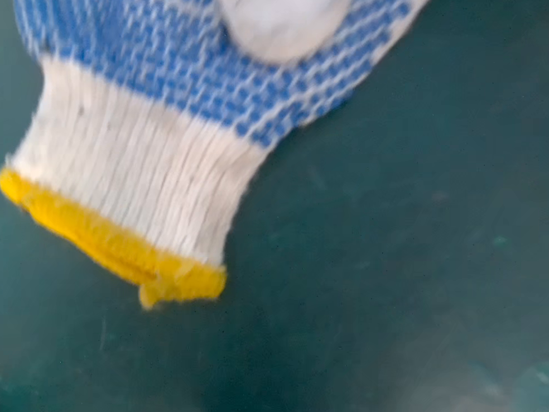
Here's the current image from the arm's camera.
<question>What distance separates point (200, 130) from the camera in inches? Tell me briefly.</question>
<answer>3.8 in, roughly.</answer>
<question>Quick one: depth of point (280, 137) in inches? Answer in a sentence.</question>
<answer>It's 4.0 in away.</answer>
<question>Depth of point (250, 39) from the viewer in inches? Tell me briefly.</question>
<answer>Roughly 3.8 in.</answer>
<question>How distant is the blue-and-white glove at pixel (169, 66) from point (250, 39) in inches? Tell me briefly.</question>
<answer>Just about 0.8 in.</answer>
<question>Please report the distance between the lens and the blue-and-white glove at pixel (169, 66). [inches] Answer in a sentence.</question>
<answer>It's roughly 3.8 in from the lens.</answer>
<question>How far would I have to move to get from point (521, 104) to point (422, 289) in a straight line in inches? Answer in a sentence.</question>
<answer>My estimate is 1.8 in.</answer>
